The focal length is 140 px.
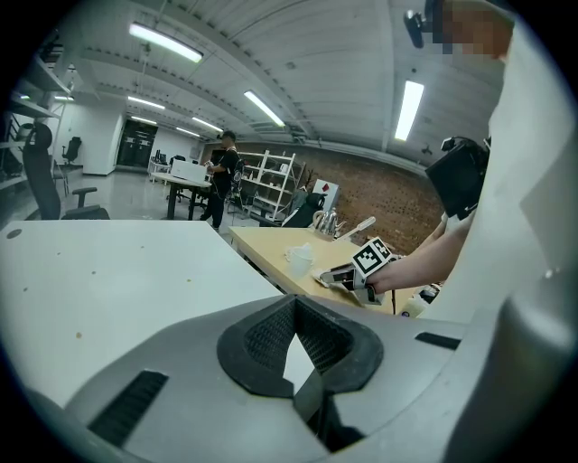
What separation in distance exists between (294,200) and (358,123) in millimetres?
2274

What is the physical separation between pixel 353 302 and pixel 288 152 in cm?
453.6

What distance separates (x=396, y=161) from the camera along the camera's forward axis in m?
2.408

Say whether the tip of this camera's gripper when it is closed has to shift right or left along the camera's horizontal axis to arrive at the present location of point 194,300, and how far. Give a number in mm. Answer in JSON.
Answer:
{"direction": "left", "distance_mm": 177}

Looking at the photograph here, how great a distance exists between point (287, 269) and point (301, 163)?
399.8cm

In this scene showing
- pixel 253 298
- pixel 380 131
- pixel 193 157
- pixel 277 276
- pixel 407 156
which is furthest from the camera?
pixel 193 157

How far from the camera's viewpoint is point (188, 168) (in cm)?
158.8

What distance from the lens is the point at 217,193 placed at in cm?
183.4

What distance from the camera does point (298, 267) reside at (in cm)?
37.9

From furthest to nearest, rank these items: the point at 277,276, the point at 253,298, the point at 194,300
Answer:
1. the point at 277,276
2. the point at 253,298
3. the point at 194,300

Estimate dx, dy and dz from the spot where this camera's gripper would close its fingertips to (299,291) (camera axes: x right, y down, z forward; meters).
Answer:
(0.012, 0.114, 0.241)

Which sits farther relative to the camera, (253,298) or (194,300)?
(253,298)

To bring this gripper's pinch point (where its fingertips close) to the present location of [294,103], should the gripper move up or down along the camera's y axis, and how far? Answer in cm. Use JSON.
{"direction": "up", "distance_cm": 277.2}

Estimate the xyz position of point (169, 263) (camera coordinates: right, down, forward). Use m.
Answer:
(-0.271, 0.075, 0.238)

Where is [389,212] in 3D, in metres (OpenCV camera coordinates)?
(2.290, -0.394, 2.801)

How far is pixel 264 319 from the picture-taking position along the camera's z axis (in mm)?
74

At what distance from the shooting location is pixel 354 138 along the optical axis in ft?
9.581

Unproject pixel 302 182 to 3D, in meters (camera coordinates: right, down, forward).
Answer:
(0.318, -1.371, 3.811)

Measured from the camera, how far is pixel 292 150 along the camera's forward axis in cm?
394.4

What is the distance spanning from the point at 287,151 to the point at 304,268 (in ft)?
14.710

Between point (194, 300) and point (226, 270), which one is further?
point (226, 270)

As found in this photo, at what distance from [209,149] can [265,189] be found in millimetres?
3528

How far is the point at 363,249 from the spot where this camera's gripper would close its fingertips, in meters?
0.249

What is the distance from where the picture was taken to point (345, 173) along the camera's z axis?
3.266 meters

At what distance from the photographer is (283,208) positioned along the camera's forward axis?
151.47 inches

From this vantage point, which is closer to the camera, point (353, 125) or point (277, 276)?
point (277, 276)

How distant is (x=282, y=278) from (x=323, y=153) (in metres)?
3.996
